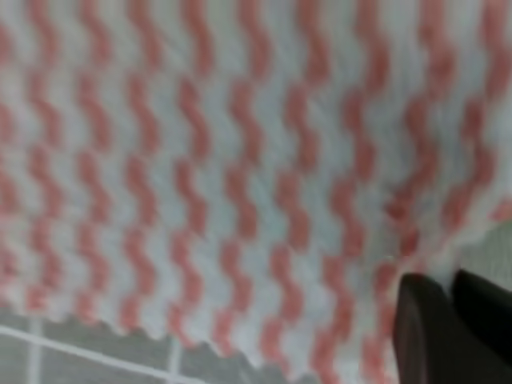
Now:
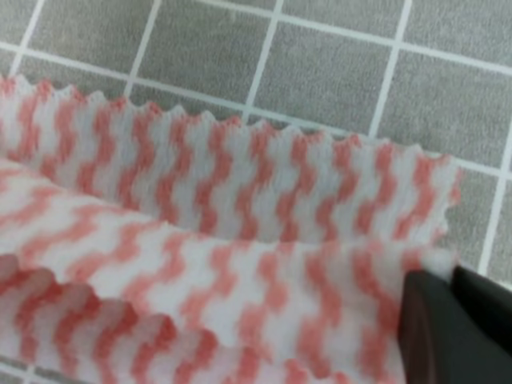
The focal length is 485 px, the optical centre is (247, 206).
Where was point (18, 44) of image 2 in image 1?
out of view
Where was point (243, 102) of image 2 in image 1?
out of view
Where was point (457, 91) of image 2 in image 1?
out of view
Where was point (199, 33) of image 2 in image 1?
out of view
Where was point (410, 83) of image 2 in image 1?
out of view
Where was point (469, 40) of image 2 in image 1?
out of view
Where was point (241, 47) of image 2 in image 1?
out of view
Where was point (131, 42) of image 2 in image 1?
out of view
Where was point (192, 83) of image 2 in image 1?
out of view
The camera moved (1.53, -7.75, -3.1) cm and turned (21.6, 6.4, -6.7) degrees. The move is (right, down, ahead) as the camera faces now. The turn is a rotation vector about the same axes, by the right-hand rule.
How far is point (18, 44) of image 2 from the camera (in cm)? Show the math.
In image 1: out of view, so can't triangulate
Estimated depth ≈ 22.5 cm
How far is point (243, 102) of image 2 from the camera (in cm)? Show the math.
In image 1: out of view, so can't triangulate
Estimated depth ≈ 21.2 cm
